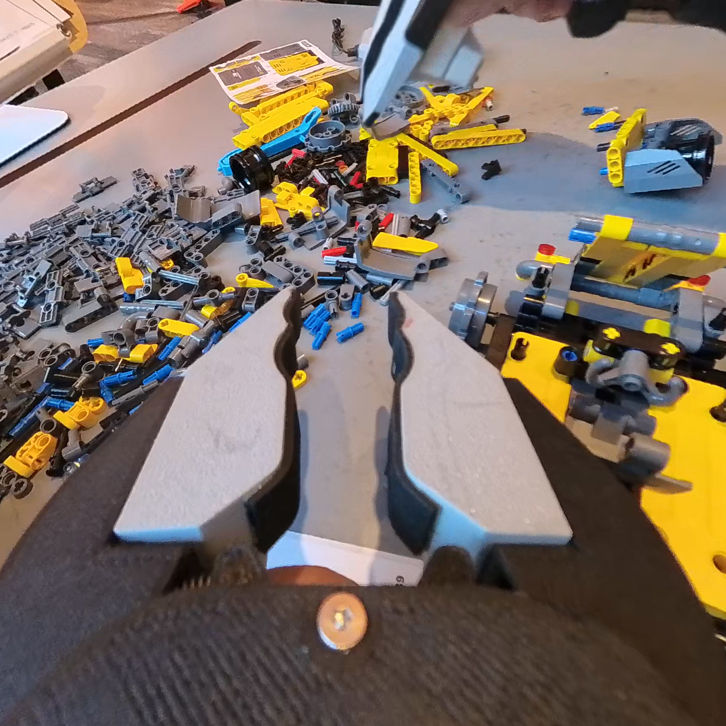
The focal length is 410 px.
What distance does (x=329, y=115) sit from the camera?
0.35 meters

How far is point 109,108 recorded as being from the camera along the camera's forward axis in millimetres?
428

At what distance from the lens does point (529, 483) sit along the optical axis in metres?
0.07

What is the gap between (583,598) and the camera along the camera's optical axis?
59mm

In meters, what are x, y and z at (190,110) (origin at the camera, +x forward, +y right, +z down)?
(0.406, -0.181, -0.265)

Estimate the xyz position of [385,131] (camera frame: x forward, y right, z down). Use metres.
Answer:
(0.324, 0.017, -0.190)

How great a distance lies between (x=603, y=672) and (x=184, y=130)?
47.1cm

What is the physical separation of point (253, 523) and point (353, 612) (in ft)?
0.08

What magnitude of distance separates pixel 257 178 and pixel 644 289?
253 millimetres

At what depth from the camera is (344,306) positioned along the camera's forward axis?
0.23 meters

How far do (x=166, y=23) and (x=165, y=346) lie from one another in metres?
3.69

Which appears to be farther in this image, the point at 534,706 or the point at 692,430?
the point at 692,430

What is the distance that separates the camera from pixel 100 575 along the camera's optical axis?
0.06 meters

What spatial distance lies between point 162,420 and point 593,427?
0.13 metres

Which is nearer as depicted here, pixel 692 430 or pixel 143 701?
pixel 143 701

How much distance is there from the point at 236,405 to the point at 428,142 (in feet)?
1.04

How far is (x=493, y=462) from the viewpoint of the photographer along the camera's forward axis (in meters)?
0.08

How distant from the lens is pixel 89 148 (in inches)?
14.87

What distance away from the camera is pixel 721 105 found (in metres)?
0.32

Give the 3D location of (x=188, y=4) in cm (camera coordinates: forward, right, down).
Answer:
(273.4, -126.1, -258.7)
